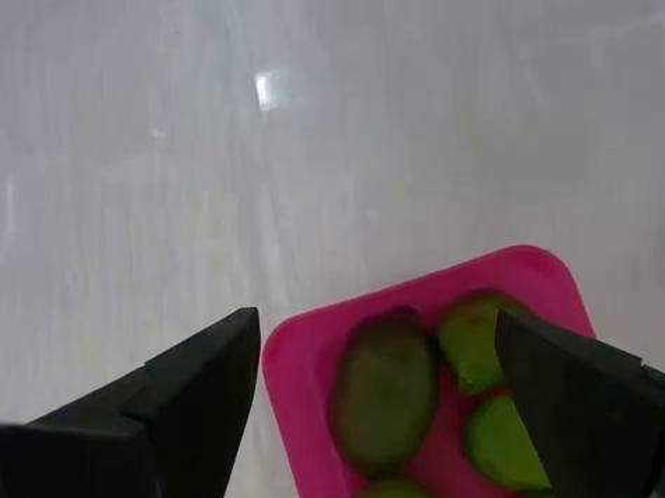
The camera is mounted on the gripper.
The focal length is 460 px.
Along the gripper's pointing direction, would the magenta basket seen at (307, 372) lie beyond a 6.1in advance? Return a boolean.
False
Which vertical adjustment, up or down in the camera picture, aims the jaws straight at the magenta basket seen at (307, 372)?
down
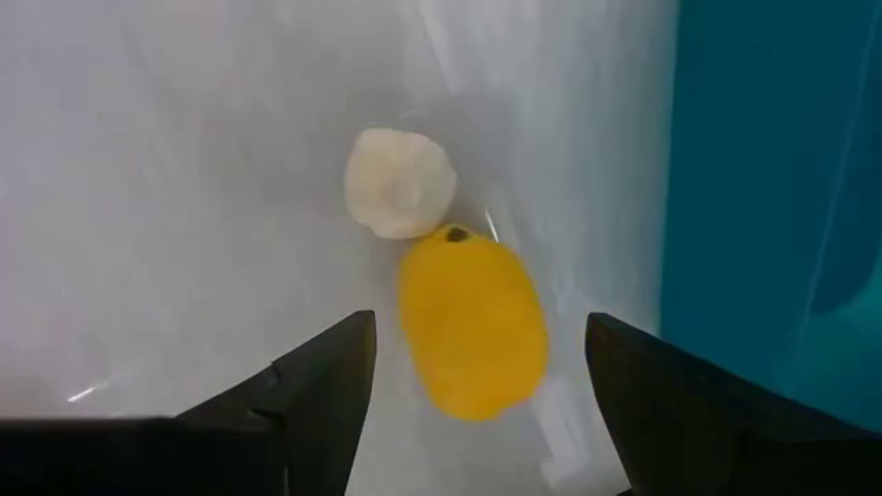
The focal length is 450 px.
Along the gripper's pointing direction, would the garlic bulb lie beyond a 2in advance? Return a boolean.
False
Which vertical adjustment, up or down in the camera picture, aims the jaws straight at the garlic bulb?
up
